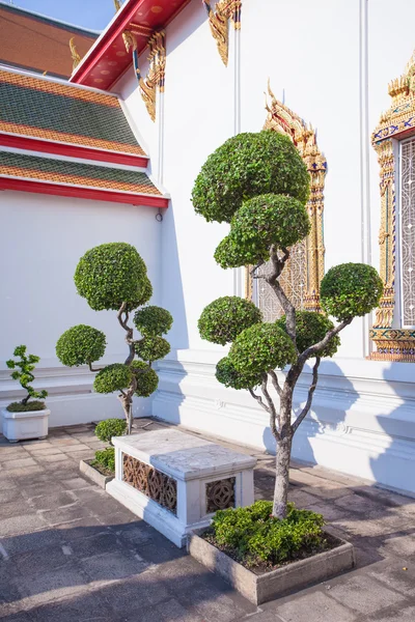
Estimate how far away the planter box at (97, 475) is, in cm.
489.5
